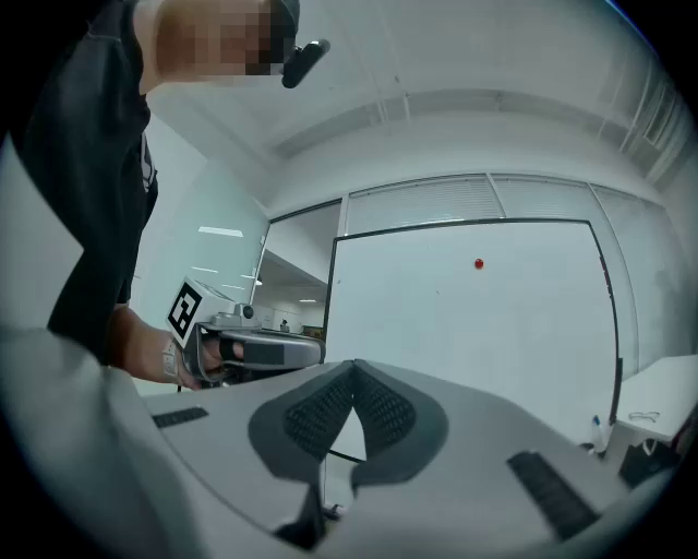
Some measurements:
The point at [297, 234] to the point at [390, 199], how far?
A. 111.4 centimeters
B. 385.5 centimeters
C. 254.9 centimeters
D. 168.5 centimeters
A.
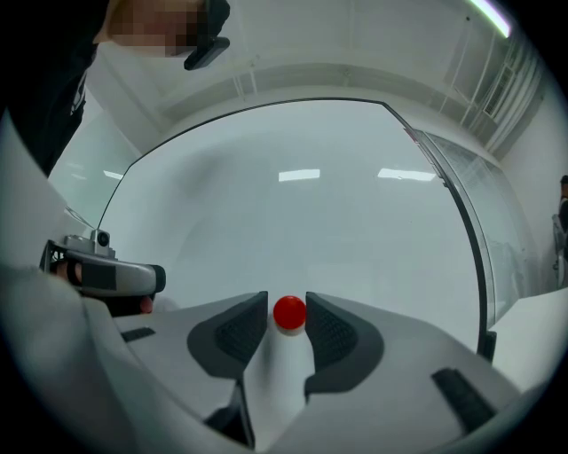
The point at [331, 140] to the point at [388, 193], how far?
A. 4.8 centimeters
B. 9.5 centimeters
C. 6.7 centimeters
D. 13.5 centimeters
D.
